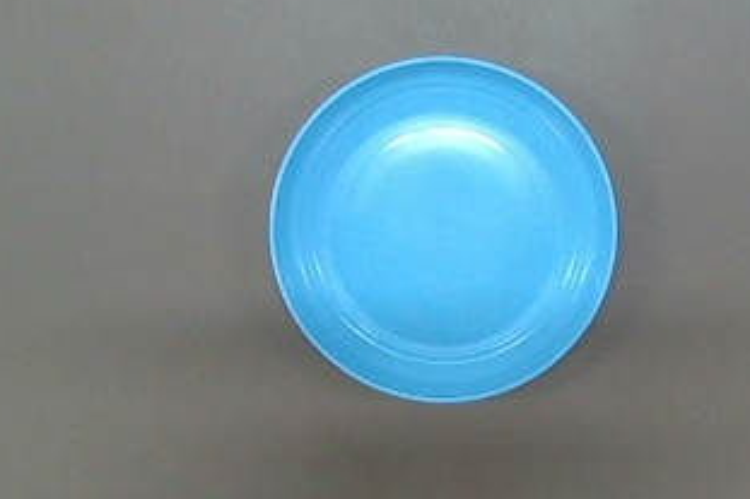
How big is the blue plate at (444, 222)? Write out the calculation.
Physical span ≈ 19.7 cm
Opposite edges: (271, 230), (616, 230)
Span in the image = 616 − 271 = 345 px
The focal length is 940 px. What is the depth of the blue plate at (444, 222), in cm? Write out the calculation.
Depth = focal length × physical span / span in the image = 940 × 19.7 / 345 = 53.7 cm
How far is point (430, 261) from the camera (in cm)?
55.1
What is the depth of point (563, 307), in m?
0.545
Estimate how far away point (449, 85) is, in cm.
53.2
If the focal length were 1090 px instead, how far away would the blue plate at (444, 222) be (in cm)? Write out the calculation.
Depth = focal length × physical span / span in the image = 1090 × 19.7 / 345 = 62.2 cm
